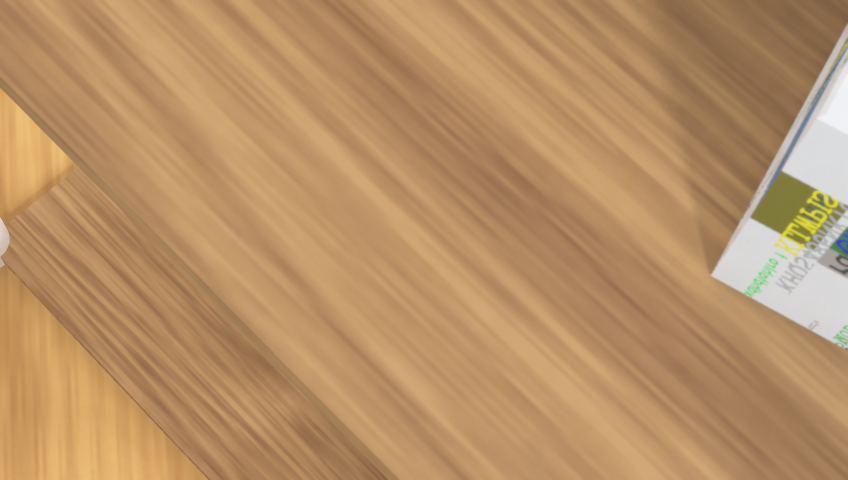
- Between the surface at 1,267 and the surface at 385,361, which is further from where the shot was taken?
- Probably the surface at 1,267.
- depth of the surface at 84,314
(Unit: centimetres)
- The surface at 84,314 sits about 52.6 cm away.
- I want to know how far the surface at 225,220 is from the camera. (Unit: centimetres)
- About 25.0 cm from the camera.
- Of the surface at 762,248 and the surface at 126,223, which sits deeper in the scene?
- I think the surface at 126,223.
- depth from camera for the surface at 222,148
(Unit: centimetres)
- Its depth is about 25.6 cm.
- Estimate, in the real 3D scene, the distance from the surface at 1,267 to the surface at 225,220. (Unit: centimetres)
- Close to 32.1 cm.
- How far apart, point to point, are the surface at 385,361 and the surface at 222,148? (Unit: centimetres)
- Straight line: 5.3 cm.
